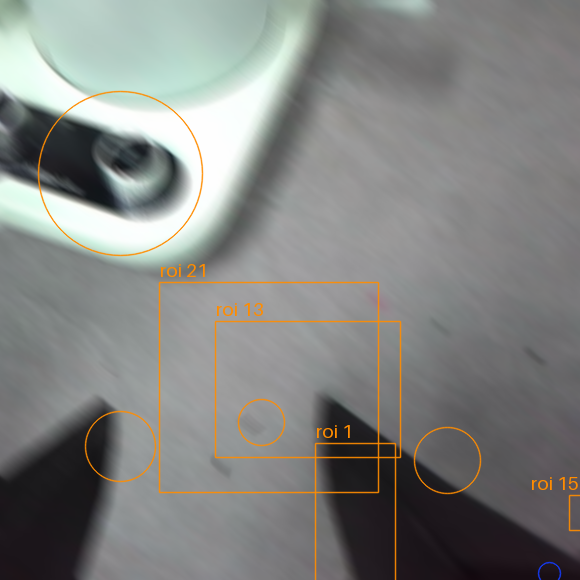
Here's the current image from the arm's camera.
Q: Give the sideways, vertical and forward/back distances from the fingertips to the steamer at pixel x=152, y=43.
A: Left 3.3 centimetres; up 8.8 centimetres; forward 21.3 centimetres.
